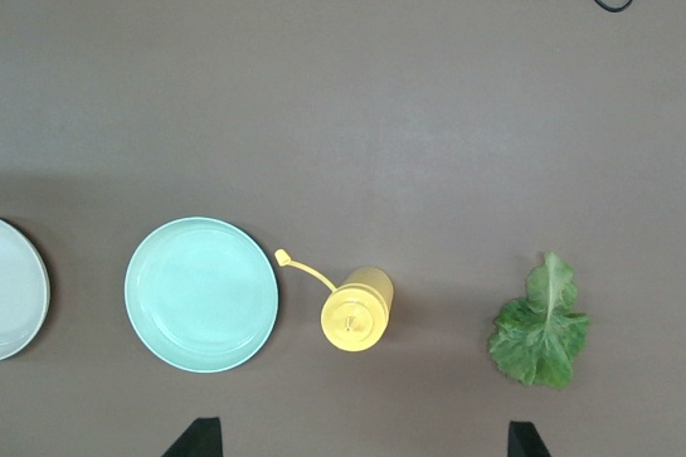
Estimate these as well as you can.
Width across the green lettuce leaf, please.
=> Around 10.6 centimeters across.
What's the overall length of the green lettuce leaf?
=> I make the green lettuce leaf about 15.9 centimeters.
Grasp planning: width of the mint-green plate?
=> I'd put it at 19.5 centimeters.
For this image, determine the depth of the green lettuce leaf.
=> Roughly 60.1 centimeters from the viewpoint.
